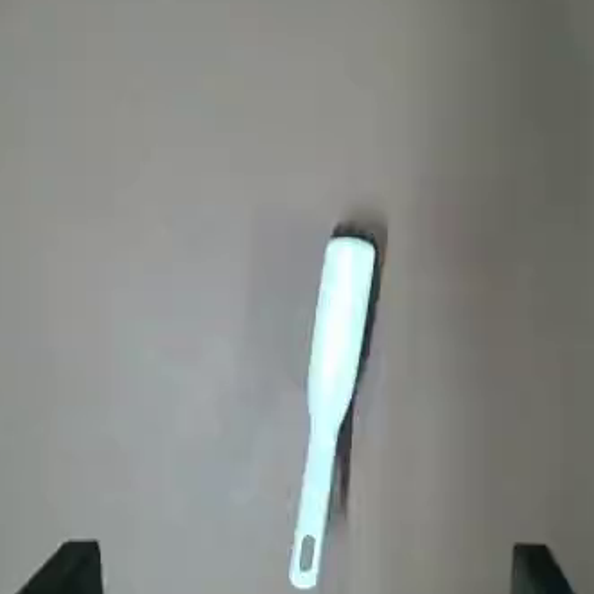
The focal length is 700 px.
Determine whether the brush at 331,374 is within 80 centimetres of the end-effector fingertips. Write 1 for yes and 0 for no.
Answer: 1
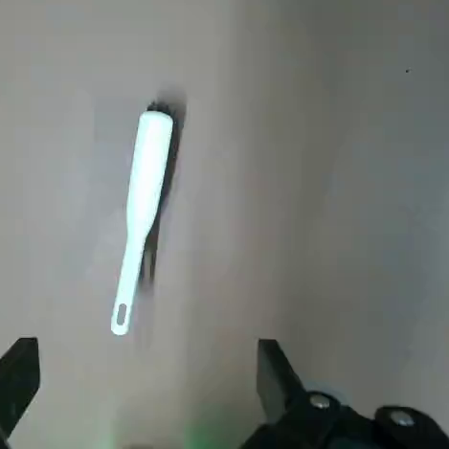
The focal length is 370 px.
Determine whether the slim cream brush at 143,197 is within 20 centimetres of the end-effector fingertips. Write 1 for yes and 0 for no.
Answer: 0
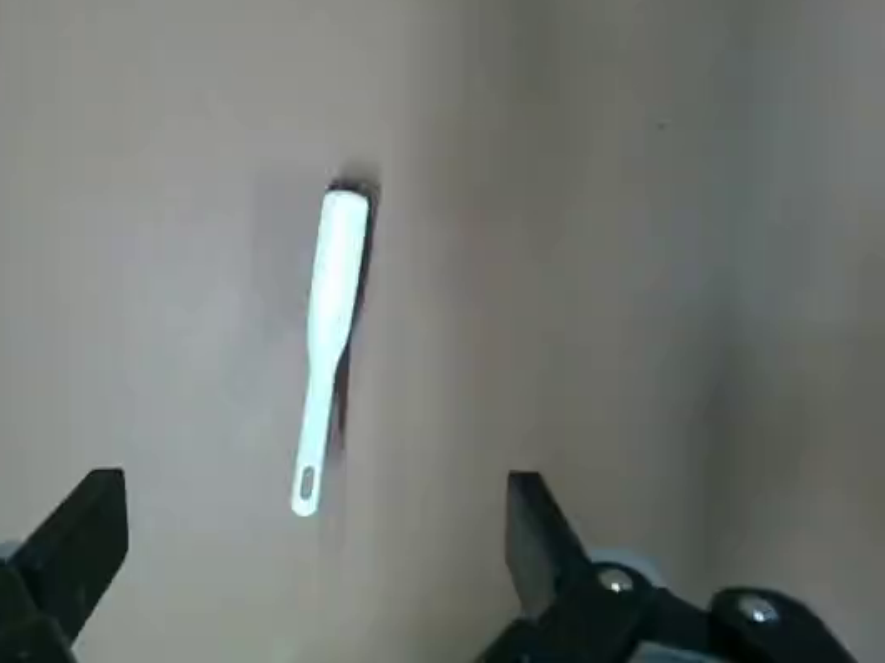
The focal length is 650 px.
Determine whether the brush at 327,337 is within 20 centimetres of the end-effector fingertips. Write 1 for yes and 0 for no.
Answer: 0
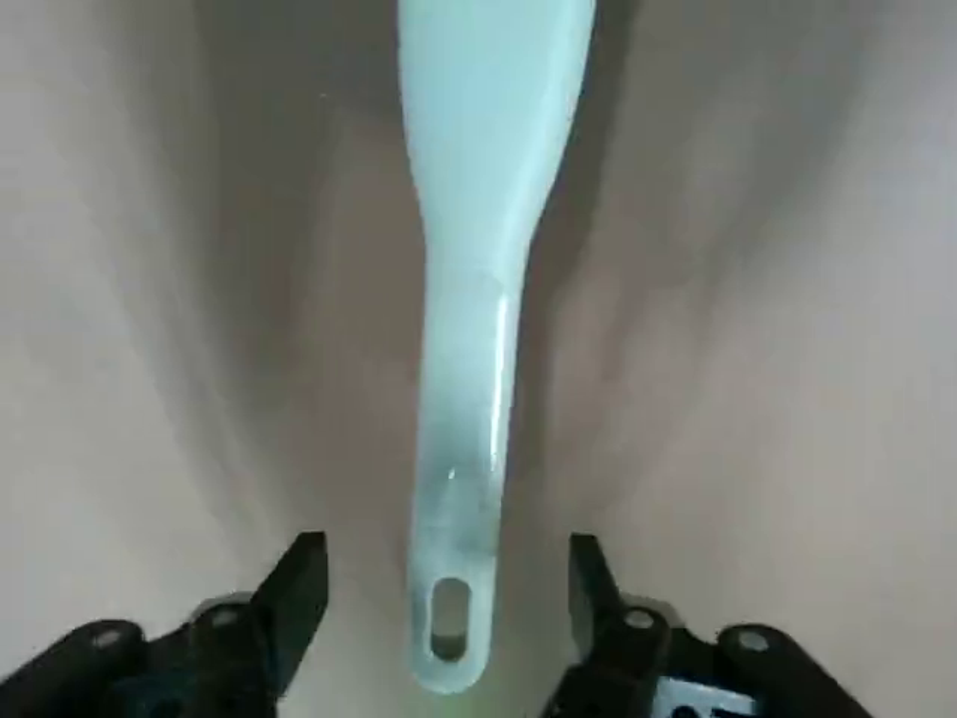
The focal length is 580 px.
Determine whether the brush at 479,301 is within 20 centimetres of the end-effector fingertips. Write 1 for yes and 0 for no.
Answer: 1
